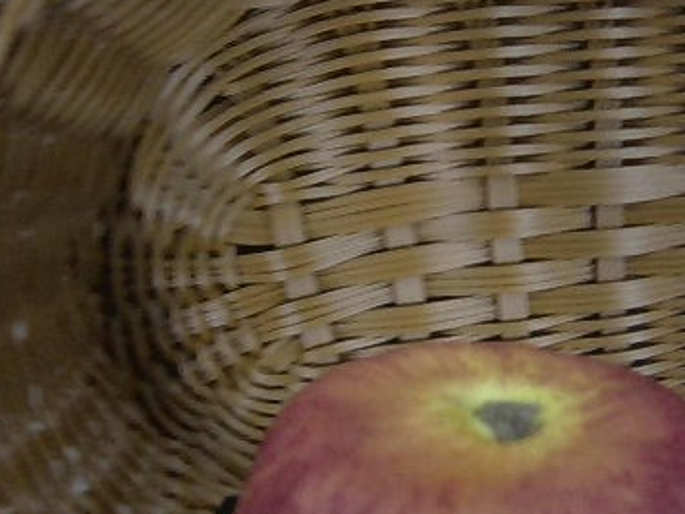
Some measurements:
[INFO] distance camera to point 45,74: 0.203 metres
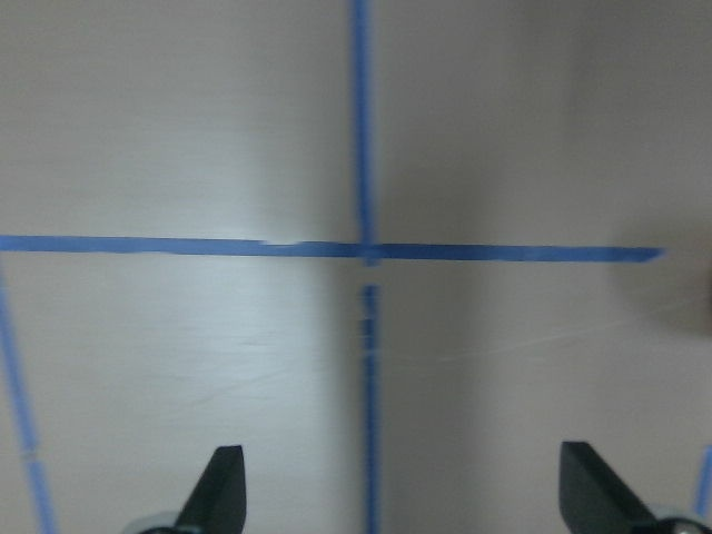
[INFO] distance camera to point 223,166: 0.308 metres
